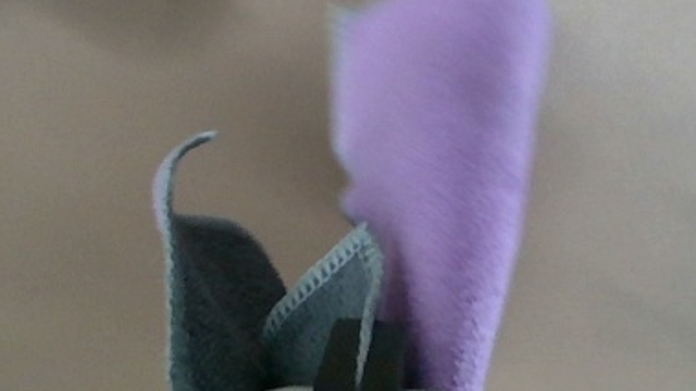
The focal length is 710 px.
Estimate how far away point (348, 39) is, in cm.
29.2
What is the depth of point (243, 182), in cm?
51.5
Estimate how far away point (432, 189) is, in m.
0.225
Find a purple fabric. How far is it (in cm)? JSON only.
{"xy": [439, 65], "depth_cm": 25.1}
